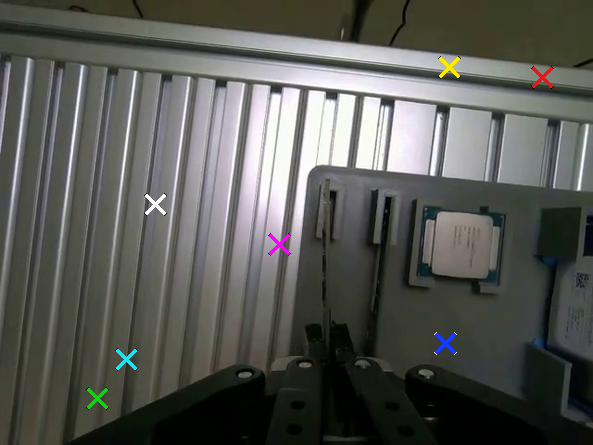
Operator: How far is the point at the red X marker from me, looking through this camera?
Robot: about 25.3 centimetres
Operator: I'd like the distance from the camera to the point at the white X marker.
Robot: about 26.3 centimetres
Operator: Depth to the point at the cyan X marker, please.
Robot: about 26.1 centimetres
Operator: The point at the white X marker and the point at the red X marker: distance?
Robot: about 28.9 centimetres
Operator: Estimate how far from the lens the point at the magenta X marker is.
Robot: about 25.9 centimetres
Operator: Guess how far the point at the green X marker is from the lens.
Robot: about 26.2 centimetres
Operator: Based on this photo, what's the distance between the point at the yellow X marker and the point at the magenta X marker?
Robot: about 17.3 centimetres
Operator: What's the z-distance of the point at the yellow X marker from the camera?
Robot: about 25.5 centimetres
